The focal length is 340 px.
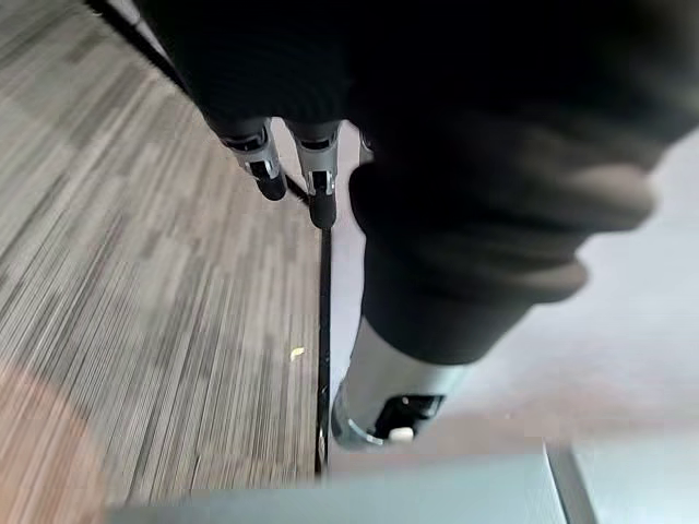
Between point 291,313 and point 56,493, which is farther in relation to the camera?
point 291,313

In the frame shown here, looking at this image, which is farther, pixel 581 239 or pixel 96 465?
pixel 96 465

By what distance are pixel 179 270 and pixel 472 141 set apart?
2.570 feet

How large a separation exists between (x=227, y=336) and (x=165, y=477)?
0.282 m

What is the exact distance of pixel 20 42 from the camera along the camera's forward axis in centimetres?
61.9

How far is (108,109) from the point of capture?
0.725 meters

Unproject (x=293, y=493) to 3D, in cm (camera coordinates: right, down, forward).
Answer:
(-5.6, 18.6, 30.1)

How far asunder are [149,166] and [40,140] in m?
0.187

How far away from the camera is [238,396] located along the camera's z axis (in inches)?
28.88

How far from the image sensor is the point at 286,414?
2.691 feet

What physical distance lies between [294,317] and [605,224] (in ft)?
3.038

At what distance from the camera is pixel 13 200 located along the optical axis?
538 mm

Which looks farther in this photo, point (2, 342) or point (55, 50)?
point (55, 50)

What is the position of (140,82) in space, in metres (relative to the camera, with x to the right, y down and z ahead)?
(-0.521, -0.483, 0.819)

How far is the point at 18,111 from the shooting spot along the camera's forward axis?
582 millimetres

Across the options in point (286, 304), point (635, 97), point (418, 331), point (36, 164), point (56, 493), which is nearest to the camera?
point (635, 97)

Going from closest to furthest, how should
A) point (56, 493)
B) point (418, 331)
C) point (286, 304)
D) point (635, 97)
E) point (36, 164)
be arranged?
point (635, 97), point (418, 331), point (56, 493), point (36, 164), point (286, 304)

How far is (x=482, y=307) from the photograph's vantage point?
7.0cm

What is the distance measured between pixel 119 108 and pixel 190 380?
24.11 inches

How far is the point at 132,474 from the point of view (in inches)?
21.24

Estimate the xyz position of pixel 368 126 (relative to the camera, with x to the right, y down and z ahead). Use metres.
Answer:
(0.002, -0.028, 0.060)

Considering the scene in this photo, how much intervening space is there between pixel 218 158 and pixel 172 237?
319 mm

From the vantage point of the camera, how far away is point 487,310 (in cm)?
7.1
